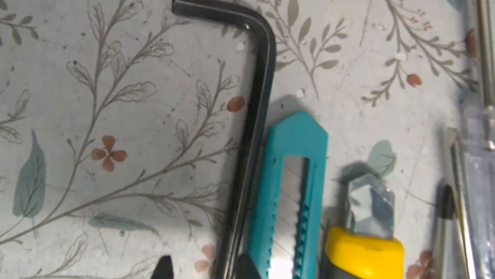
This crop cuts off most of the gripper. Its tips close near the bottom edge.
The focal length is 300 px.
Relative to the end effector, the teal plastic utility knife at pixel (296, 187) falls on the right.
From the end effector fingertips to the black L-shaped steel hex key at pixel (245, 159) it is 4.5 centimeters.
The teal plastic utility knife at pixel (296, 187) has a depth from the camera of 12.7 centimeters.
